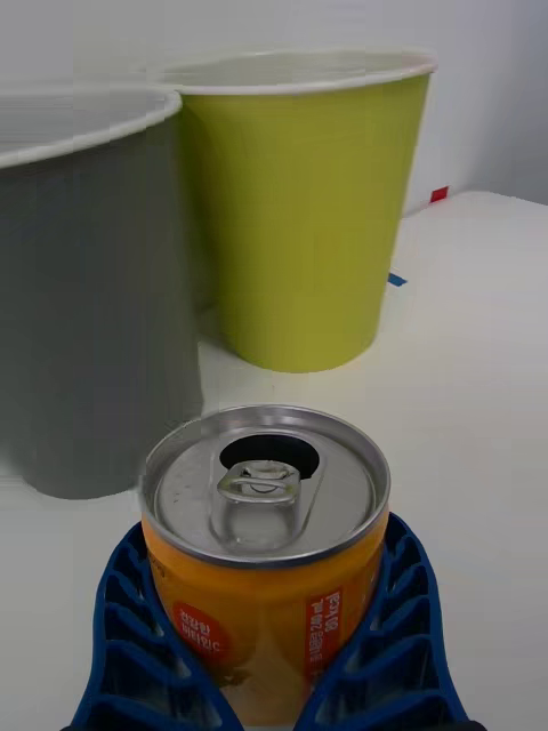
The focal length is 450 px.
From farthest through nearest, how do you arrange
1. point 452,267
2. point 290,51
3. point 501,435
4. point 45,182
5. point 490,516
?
point 452,267
point 290,51
point 501,435
point 490,516
point 45,182

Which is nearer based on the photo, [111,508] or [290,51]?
[111,508]

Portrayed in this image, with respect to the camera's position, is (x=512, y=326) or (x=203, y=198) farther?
(x=512, y=326)

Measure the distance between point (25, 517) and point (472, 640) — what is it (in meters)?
0.290

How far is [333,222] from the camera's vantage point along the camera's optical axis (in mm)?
312

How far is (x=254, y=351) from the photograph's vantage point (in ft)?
1.346

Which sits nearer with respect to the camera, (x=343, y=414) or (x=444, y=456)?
(x=444, y=456)

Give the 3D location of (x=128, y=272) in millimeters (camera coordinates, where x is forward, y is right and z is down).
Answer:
(232, -75, -50)

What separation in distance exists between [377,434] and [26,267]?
10.26 inches

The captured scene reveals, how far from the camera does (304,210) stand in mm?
302

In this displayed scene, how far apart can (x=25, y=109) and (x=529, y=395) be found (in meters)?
0.437

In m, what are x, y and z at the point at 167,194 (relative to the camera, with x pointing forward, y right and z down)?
(0.241, -0.057, -0.093)

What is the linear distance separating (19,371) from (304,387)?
0.749 ft

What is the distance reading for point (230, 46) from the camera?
0.393 meters

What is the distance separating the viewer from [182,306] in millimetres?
290

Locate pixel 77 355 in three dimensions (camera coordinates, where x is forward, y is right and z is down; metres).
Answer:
(0.241, -0.105, -0.007)

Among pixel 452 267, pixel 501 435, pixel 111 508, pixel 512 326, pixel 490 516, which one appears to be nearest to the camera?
pixel 490 516

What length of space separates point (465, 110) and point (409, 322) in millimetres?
381

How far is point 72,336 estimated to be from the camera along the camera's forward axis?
233 millimetres

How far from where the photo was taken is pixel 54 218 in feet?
0.625

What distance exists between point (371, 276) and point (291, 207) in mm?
102

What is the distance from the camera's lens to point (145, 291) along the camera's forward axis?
0.814ft

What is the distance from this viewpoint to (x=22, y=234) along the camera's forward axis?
0.615 ft
